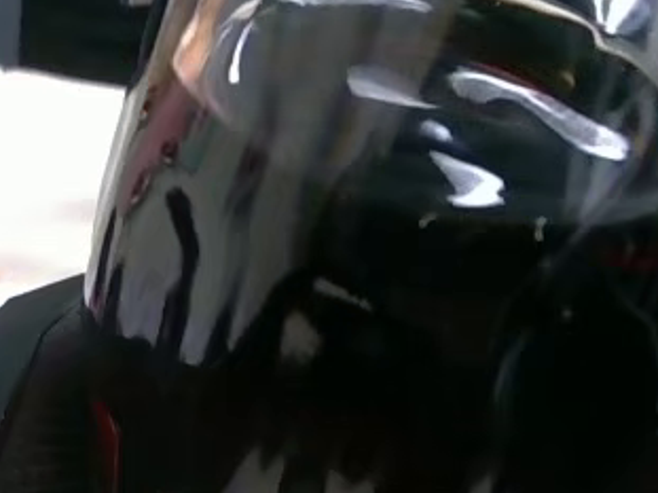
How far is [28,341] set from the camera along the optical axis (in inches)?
2.86

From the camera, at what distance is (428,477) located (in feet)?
0.204

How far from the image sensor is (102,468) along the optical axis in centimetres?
7.5

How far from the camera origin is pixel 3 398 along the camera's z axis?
66 mm

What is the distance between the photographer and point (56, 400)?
0.072m

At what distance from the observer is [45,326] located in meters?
0.075

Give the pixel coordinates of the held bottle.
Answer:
[400,358]

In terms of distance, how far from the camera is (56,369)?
7.3cm

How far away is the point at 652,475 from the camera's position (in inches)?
2.91
